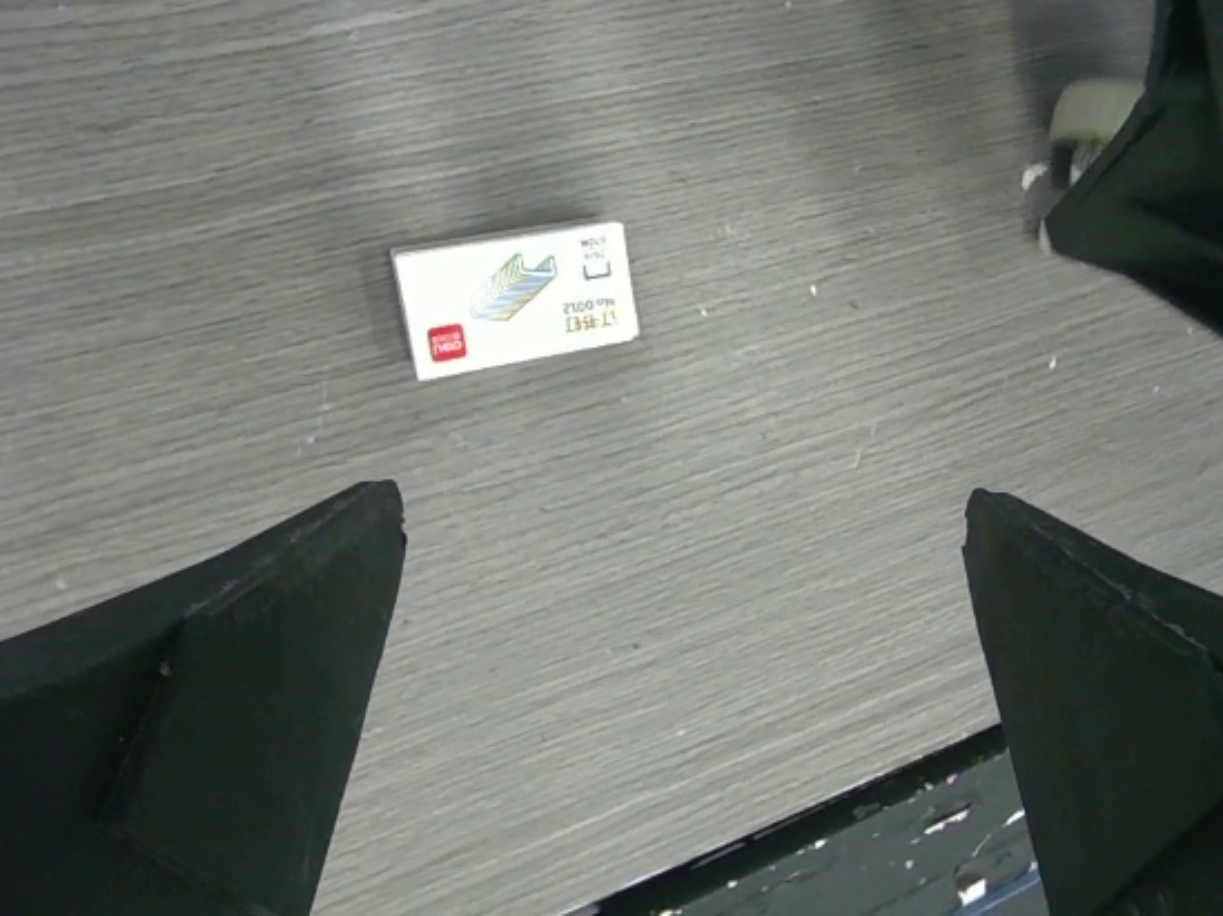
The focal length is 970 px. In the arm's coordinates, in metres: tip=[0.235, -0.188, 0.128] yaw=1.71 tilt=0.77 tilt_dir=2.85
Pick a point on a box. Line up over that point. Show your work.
Box: at (517, 297)
Going straight down, the gripper lands at: (520, 379)
Gap right in the image ≈ -0.004 m
Gap up in the image ≈ 0.023 m
Image right, in the arm's axes = (cos(yaw), sin(yaw)) = (cos(1.71), sin(1.71)) = (-0.139, 0.990)
Image up, in the arm's axes = (-sin(yaw), cos(yaw)) = (-0.990, -0.139)
Move = gap right × image right + gap up × image up = -0.004 × (-0.139, 0.990) + 0.023 × (-0.990, -0.139) = (-0.022, -0.007) m
Target = tip + move = (0.235, -0.188) + (-0.022, -0.007) = (0.213, -0.195) m
Length of the move = √((-0.022)² + (-0.007)²) = 0.023 m
Lined up before the move (within 0.02 m)? 0.023 ≥ 0.02, so no
